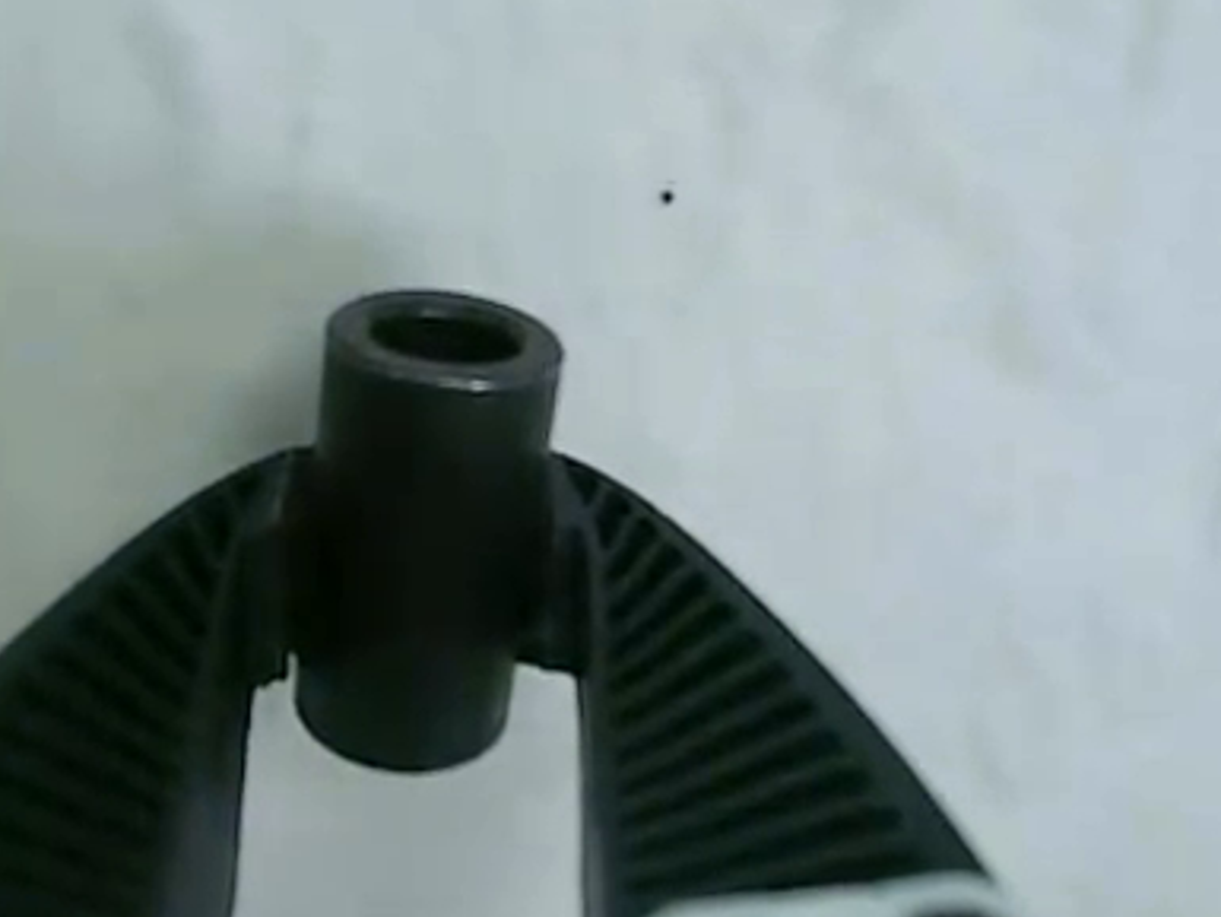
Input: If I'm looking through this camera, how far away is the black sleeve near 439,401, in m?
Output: It's roughly 0.110 m from the lens.
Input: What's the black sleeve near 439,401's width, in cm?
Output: Best guess: 2.2 cm.
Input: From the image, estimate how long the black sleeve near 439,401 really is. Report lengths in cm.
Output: It comes to about 4.1 cm.
